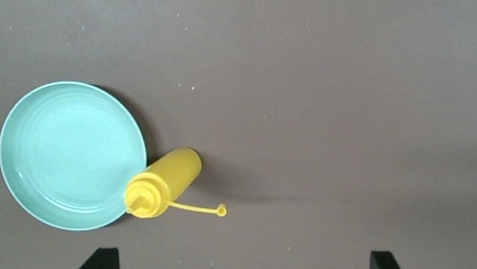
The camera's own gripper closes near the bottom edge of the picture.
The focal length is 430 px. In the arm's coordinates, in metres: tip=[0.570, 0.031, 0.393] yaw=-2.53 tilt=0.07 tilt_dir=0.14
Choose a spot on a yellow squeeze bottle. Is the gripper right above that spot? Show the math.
Yellow squeeze bottle: pixel (153, 191)
Where the gripper would land: (286, 126)
Error right in the image ≈ -0.124 m
Error up in the image ≈ -0.043 m
Image right, in the arm's axes = (cos(yaw), sin(yaw)) = (cos(-2.53), sin(-2.53)) = (-0.819, -0.574)
Image up, in the arm's axes = (-sin(yaw), cos(yaw)) = (0.574, -0.819)
Move = error right * image right + error up * image up = -0.124 * (-0.819, -0.574) + (-0.043) * (0.574, -0.819) = (0.077, 0.106) m
Goal = tip + move = (0.570, 0.031) + (0.077, 0.106) = (0.647, 0.137) m
Length of the move = sqrt(0.077^2 + 0.106^2) = 0.131 m
Lined up (within 0.02 m)? 0.131 >= 0.02, so no
